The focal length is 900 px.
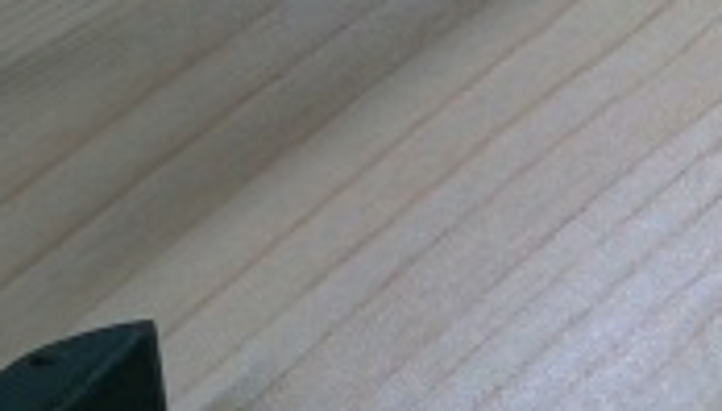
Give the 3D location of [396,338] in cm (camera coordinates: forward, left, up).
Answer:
(14.1, -0.6, -2.1)

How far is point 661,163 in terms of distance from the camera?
0.496 ft

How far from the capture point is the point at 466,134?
6.32 inches

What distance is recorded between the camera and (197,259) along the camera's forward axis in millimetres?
155

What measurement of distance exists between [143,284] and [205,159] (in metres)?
0.026

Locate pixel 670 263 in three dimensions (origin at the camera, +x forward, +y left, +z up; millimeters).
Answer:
(141, -50, -9)

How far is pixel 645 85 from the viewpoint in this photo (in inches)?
6.32

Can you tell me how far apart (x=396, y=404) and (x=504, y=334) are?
2.0 cm

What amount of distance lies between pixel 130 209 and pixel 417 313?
2.15 inches

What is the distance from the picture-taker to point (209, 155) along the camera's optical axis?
168mm

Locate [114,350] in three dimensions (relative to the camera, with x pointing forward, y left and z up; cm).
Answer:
(8.9, 2.3, -1.4)

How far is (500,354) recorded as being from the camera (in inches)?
5.39

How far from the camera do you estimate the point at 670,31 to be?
0.547 feet

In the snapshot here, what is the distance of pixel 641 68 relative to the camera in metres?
0.163

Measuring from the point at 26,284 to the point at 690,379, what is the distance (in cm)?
10.9

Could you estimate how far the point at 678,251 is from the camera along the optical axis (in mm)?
142

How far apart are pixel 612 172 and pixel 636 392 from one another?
41 mm
